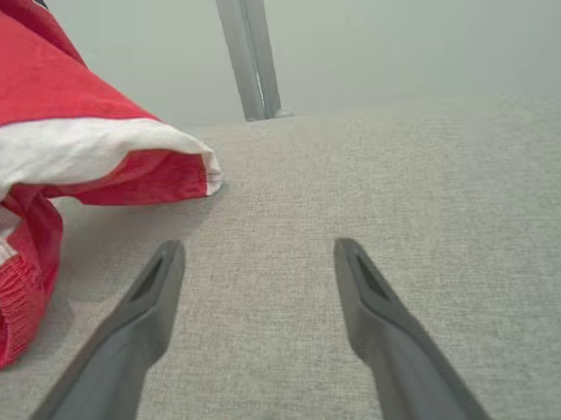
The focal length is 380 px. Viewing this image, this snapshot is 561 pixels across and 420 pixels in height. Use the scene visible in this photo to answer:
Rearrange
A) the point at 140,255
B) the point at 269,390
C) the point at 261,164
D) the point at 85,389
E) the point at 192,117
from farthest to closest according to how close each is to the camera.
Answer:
the point at 192,117 → the point at 261,164 → the point at 140,255 → the point at 269,390 → the point at 85,389

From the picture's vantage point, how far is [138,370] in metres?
0.072

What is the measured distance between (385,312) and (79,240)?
0.245m

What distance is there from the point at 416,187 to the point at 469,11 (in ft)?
1.529

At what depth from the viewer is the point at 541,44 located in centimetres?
59.1

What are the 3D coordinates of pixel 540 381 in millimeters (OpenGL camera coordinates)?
(99, -66, -149)

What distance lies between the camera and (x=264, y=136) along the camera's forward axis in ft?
1.184

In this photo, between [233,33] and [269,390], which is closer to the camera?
[269,390]

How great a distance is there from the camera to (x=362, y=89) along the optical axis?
2.186 ft

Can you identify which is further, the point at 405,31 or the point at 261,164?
the point at 405,31

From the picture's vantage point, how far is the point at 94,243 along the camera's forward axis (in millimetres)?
255

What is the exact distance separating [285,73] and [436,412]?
66.0 cm

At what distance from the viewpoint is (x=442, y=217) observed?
8.86 inches

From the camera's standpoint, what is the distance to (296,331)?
0.588 ft

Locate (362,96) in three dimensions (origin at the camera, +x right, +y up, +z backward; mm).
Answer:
(142, 196, -673)

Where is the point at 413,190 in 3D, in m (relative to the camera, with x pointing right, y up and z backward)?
(0.084, 0.012, -0.247)

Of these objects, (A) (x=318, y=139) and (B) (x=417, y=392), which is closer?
(B) (x=417, y=392)

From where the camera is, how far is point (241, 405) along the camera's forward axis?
0.512ft

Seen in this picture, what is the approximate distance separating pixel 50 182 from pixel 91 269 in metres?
0.075

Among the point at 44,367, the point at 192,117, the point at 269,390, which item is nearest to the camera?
the point at 269,390

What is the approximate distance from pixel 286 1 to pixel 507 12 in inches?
12.59

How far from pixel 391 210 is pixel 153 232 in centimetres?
15.6

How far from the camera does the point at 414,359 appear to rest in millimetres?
72
